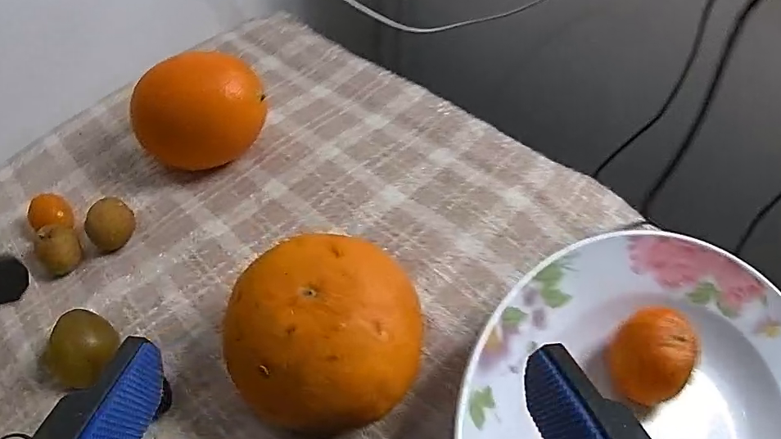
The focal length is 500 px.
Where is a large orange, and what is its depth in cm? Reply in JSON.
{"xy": [324, 315], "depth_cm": 15.7}
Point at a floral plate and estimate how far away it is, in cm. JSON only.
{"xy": [588, 297], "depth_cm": 18.6}
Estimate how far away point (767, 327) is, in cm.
16.1
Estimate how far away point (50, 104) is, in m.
0.31
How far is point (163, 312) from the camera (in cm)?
21.7
